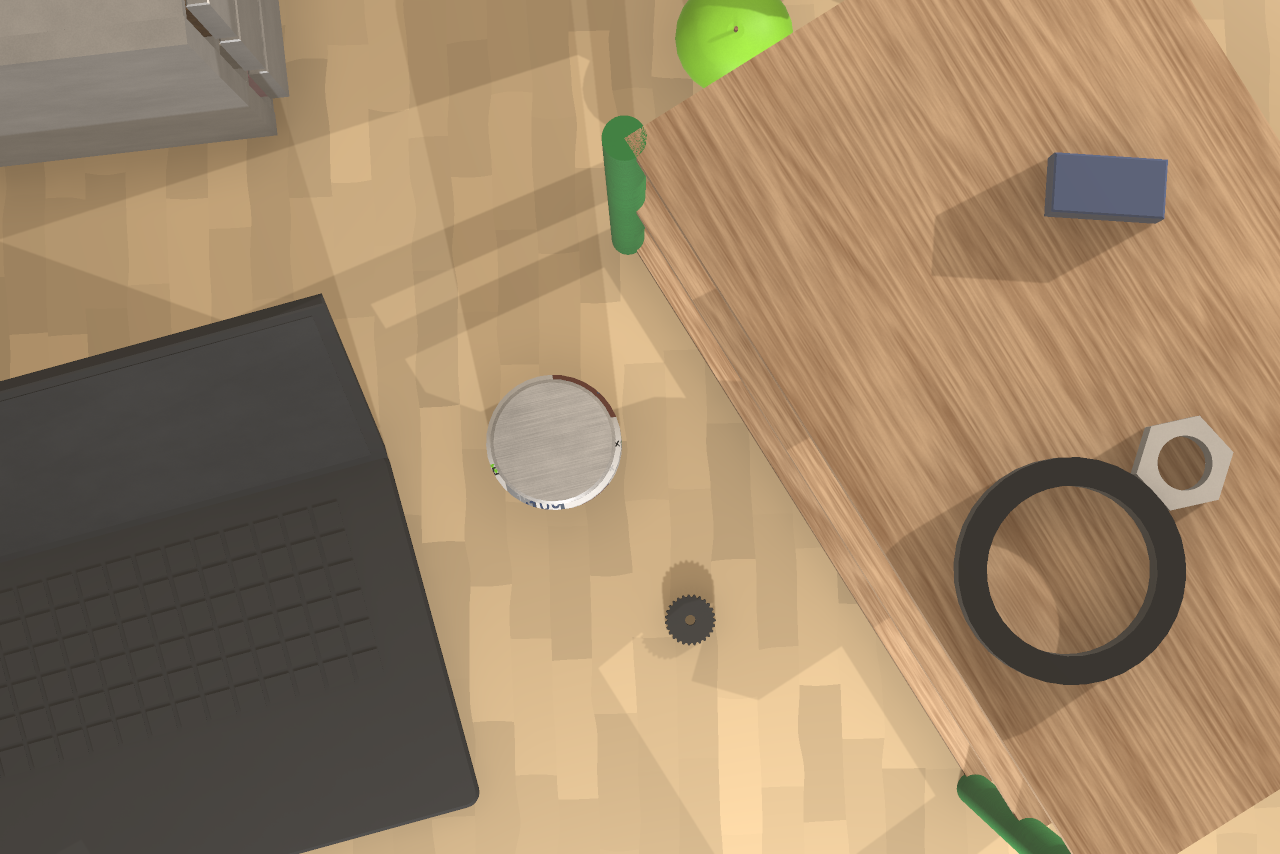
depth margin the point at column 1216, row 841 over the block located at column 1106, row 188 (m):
0.65
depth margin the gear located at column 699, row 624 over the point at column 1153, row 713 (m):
0.61
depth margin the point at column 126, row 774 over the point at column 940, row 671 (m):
0.31
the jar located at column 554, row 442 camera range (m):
2.12
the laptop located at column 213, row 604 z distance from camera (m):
2.24
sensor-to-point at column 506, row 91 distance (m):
2.26
